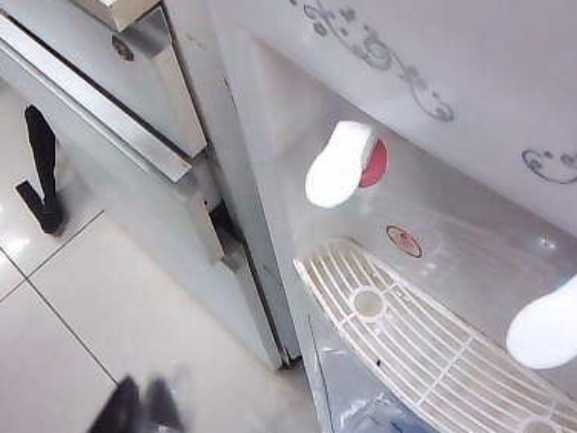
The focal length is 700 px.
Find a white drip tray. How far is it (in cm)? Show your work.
Location: (445, 370)
Endpoints: (434, 427), (494, 344)
Apparent size = √((494 − 434)² + (427 − 344)²) = 102 px
Real size ≈ 6.2 cm
Distance = focal length × real size / apparent size = 700 × 6.2 / 102 = 42.5 cm
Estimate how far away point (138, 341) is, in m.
1.201
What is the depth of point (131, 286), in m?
1.268
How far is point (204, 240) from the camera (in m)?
0.711
